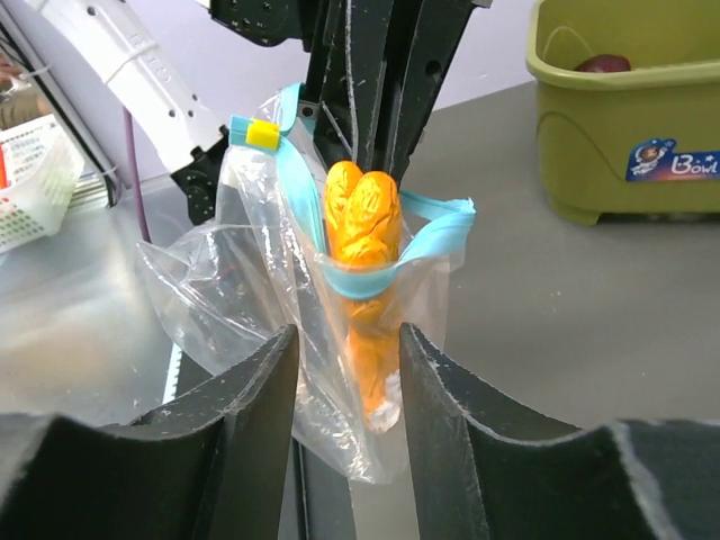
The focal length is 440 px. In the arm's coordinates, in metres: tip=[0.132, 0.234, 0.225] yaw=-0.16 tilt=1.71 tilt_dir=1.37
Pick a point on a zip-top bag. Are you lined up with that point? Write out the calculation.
Zip-top bag: at (313, 377)
Spot straight below the gripper: (348, 333)
Gap right in the image: about -0.022 m
Gap up in the image: about 0.006 m (measured in the arm's xy plane; from this camera angle, the point appears below the landing spot)
Image right, in the arm's axes = (cos(yaw), sin(yaw)) = (cos(-0.16), sin(-0.16)) = (0.987, -0.159)
Image up, in the arm's axes = (-sin(yaw), cos(yaw)) = (0.159, 0.987)
Move = gap right * image right + gap up * image up = -0.022 * (0.987, -0.159) + 0.006 * (0.159, 0.987) = (-0.021, 0.009) m
Goal = tip + move = (0.132, 0.234) + (-0.021, 0.009) = (0.111, 0.243) m
Distance to move = sqrt((-0.021)^2 + 0.009^2) = 0.023 m
Lined up (within 0.02 m)? 0.023 >= 0.02, so no
